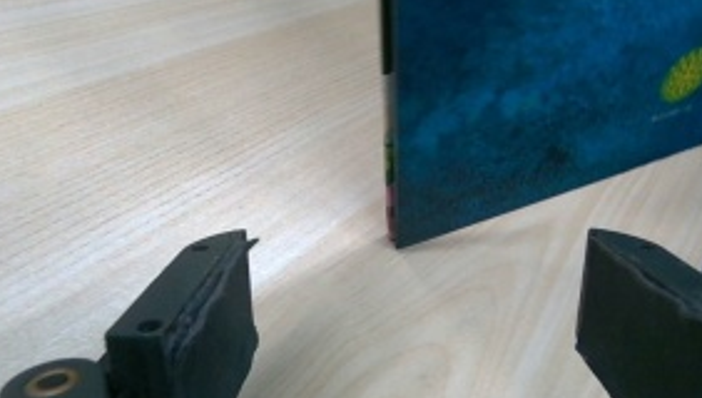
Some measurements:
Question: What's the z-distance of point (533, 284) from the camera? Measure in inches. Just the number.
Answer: 7.4

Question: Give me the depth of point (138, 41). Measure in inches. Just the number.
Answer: 7.3

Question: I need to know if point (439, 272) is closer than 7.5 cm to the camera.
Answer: no

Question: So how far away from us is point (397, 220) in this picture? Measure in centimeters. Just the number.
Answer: 16.6

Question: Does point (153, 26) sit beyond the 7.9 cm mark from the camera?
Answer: yes

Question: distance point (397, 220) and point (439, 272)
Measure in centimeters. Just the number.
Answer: 2.4

